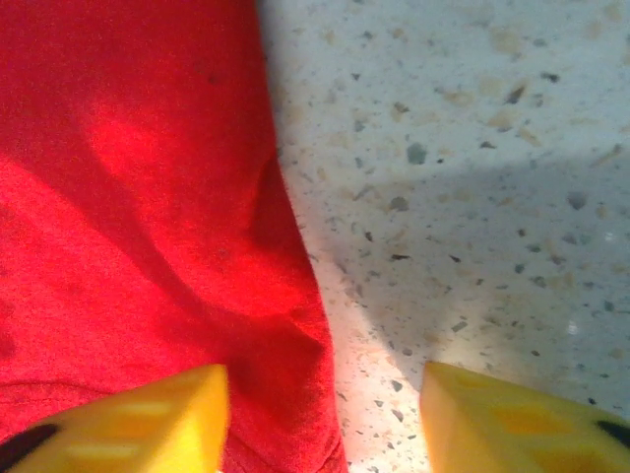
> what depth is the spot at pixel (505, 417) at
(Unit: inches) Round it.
3 inches.
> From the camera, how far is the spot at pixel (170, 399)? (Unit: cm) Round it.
7 centimeters.
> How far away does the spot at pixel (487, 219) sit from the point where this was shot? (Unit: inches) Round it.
3 inches.
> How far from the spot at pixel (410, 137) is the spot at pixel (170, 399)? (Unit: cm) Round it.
7 centimeters.
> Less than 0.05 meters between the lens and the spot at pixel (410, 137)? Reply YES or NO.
NO.
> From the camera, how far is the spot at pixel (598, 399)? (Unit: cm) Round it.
8 centimeters.
